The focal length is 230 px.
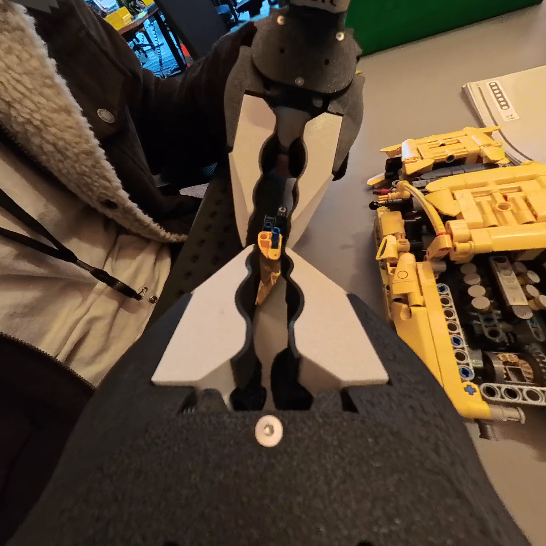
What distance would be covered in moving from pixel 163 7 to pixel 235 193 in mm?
1072

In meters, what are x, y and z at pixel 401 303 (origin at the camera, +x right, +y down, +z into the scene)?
(0.083, 0.020, 0.147)

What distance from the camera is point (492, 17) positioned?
362 mm

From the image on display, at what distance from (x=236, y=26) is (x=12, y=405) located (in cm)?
334.9

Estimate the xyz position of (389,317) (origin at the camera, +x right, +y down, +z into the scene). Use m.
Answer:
(0.089, 0.034, 0.174)

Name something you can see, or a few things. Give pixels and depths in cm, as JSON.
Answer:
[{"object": "yellow lego model", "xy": [460, 236], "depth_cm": 13.2}]

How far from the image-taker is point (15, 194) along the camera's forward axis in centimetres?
18.9

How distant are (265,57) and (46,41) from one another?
19.5 cm

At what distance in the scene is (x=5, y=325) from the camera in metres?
0.18

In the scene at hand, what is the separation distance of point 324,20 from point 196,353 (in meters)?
0.22

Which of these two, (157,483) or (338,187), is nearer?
(157,483)

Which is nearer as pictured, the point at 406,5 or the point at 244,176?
the point at 244,176

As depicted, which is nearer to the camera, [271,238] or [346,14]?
[271,238]

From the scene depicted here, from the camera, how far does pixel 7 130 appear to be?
0.586 feet

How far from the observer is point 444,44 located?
14.48 inches

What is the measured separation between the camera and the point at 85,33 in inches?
8.38

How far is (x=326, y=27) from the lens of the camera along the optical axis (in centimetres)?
15.5

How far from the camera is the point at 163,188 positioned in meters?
0.39
